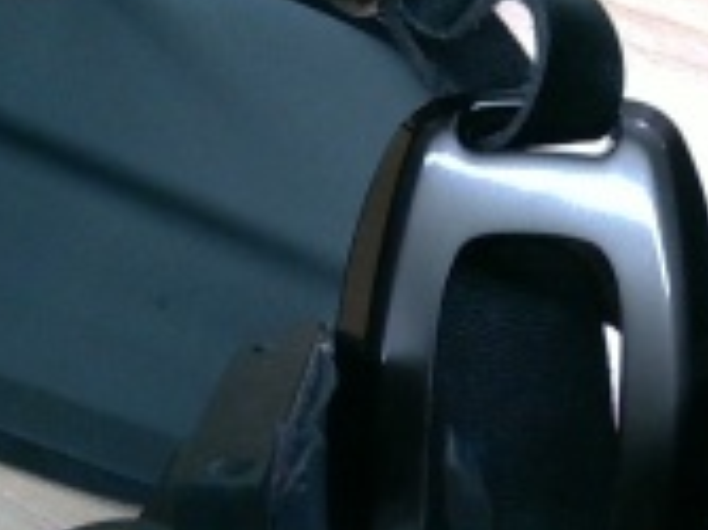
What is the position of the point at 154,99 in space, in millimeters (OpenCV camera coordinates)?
(-56, -47, 275)

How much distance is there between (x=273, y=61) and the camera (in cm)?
27.3

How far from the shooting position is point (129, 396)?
0.27 m

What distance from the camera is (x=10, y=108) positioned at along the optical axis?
27.9 cm

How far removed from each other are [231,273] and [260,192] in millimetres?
24

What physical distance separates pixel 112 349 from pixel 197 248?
38 millimetres

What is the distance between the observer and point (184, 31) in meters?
0.28

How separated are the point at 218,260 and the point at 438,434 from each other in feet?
0.62

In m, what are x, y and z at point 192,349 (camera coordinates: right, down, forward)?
(-0.045, 0.024, 0.265)

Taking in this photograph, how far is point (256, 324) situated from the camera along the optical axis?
0.868ft

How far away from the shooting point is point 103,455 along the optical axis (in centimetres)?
26.4

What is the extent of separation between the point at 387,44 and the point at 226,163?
0.06 meters

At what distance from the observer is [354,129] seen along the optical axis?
269 mm

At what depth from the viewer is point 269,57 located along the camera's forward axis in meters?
0.27

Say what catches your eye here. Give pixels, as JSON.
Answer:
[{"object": "loop strap", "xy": [527, 468]}]
